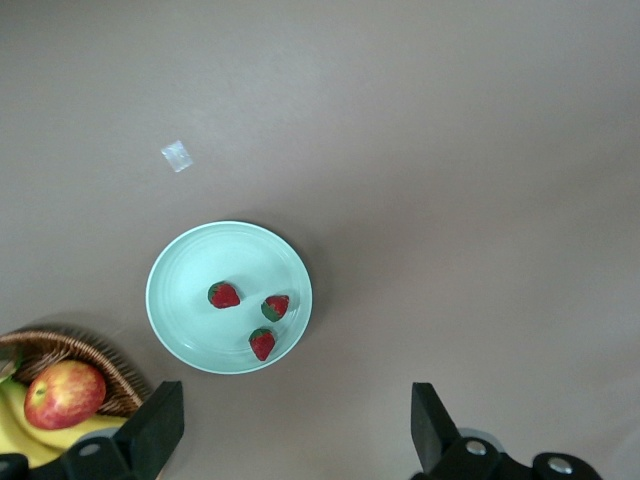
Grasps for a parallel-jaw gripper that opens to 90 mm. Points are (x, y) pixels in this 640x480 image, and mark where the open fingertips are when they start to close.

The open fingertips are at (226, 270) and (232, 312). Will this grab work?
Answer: Yes

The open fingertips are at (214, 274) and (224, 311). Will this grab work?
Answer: Yes

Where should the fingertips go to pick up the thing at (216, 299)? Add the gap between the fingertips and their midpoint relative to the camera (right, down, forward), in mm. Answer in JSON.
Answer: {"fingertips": [[199, 286], [248, 300]], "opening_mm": 63, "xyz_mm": [-124, 61, 487]}

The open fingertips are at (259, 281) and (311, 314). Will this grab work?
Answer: No

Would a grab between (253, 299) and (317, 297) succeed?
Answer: Yes

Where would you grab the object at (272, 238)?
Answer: [[253, 300], [315, 314]]

